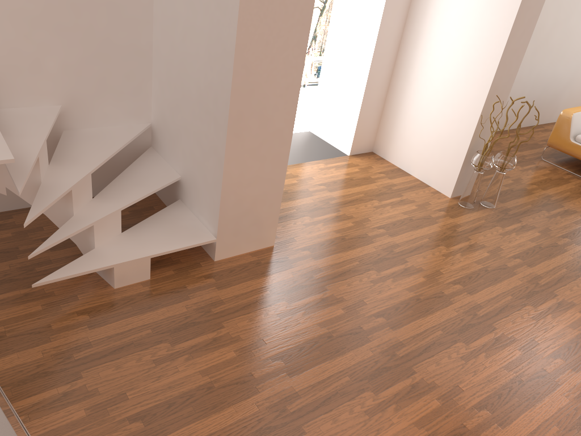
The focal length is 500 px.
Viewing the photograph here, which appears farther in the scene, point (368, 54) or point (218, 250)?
point (368, 54)

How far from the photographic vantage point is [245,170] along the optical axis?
3217 millimetres

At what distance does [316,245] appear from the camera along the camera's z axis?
3837 millimetres

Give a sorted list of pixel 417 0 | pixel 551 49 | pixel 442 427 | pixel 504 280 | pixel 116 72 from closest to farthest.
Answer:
pixel 442 427
pixel 116 72
pixel 504 280
pixel 417 0
pixel 551 49

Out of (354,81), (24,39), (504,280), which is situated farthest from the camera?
(354,81)

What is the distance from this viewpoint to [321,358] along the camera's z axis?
2845 millimetres

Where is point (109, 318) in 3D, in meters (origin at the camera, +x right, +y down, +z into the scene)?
(-1.03, 0.57, 2.86)

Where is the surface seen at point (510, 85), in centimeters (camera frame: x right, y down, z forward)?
(199, -120, 454)

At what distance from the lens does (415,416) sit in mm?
2597

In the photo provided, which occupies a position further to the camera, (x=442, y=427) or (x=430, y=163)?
(x=430, y=163)

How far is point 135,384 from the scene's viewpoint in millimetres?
2503

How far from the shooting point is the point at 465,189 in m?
4.77

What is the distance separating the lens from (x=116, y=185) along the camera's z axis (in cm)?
339

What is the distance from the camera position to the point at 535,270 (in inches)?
158

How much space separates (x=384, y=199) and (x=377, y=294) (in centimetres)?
146

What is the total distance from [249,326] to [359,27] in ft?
11.1

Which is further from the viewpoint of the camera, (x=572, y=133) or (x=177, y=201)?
(x=572, y=133)

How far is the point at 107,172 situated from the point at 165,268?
1.08 meters

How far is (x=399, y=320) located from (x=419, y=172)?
233cm

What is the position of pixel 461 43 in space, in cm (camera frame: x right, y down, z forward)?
(154, -157, 452)

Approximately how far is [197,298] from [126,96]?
1625 millimetres

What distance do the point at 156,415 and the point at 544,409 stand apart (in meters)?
2.08

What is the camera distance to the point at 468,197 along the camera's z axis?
4.75 meters
